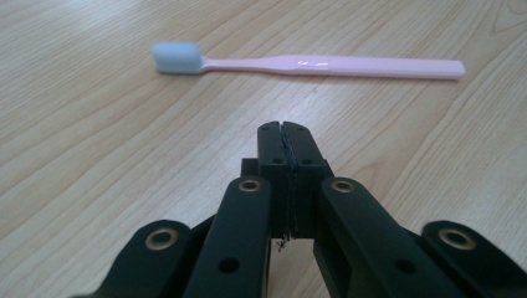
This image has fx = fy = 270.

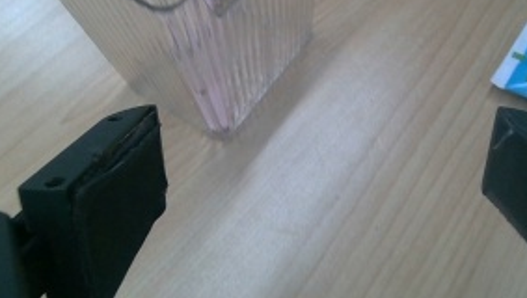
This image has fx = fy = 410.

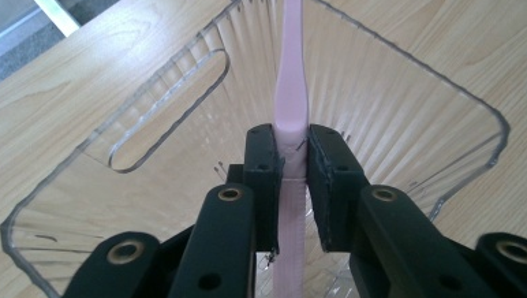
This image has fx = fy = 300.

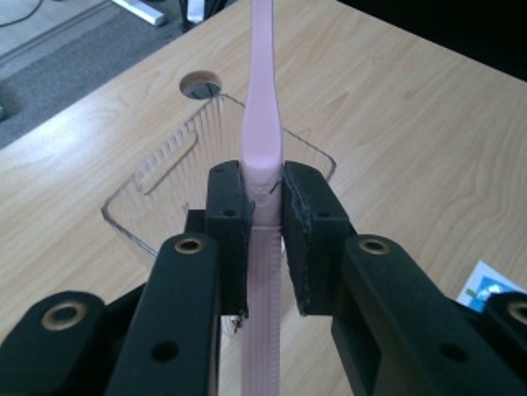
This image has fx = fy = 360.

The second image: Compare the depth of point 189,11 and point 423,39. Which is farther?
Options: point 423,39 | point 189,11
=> point 423,39
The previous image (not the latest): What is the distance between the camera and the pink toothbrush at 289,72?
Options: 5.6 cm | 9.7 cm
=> 9.7 cm
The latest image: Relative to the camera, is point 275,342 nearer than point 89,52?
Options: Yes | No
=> Yes
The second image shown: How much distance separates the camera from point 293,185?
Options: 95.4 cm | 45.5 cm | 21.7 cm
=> 21.7 cm
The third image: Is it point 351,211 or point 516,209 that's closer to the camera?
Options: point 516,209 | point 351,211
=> point 351,211
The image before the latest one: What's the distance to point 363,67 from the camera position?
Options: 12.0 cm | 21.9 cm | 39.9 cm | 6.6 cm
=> 21.9 cm
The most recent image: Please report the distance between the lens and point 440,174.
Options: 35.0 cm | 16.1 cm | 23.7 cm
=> 35.0 cm
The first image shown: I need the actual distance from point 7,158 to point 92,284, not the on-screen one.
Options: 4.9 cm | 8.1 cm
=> 8.1 cm
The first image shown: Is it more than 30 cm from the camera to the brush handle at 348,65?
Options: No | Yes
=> No
